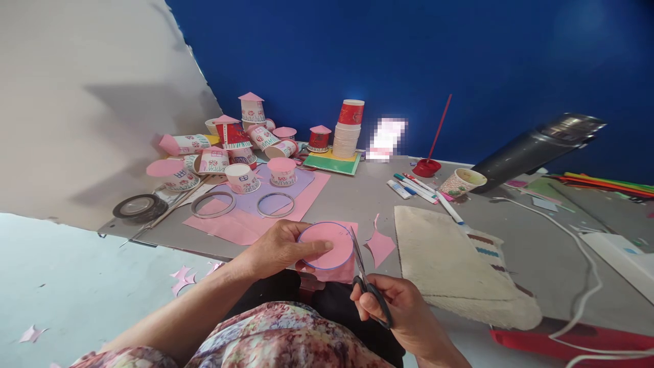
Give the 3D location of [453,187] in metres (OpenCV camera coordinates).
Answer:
(0.325, 0.004, 0.400)

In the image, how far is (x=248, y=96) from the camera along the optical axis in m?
0.42

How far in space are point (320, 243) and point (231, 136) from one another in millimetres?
383

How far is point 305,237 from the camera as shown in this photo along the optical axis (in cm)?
21.8

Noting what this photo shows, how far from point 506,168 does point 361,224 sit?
1.211 feet

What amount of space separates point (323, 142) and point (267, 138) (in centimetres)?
17.0

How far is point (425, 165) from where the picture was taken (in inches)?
19.04

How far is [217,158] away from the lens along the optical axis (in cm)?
38.0

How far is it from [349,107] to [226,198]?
16.33 inches

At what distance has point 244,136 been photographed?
0.41 meters

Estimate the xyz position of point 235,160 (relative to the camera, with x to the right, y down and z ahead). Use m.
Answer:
(-0.232, -0.092, 0.443)

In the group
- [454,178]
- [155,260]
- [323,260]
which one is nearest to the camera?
[323,260]

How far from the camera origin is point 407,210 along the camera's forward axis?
37.3 centimetres

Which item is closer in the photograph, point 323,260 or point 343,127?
point 323,260

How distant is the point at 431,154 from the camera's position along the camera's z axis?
46.8cm

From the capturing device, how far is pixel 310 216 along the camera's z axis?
0.36 m

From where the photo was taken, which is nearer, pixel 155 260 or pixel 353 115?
pixel 353 115

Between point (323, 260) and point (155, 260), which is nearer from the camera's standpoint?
point (323, 260)

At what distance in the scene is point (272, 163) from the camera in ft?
1.22

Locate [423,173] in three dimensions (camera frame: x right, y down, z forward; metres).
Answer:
(0.305, -0.047, 0.487)

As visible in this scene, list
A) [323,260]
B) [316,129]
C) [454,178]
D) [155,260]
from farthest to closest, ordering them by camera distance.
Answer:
[155,260] > [316,129] > [454,178] > [323,260]

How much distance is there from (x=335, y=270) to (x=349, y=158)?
1.304ft

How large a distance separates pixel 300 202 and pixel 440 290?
0.32m
